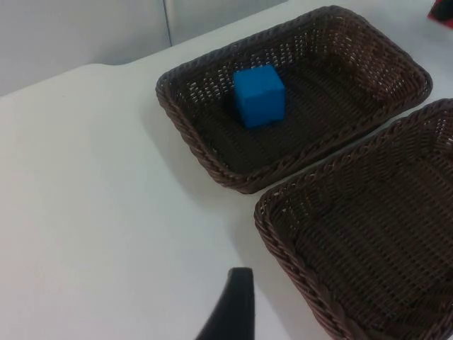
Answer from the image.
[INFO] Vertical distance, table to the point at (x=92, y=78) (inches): 0
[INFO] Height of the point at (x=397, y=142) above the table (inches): 2
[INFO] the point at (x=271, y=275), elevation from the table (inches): 0
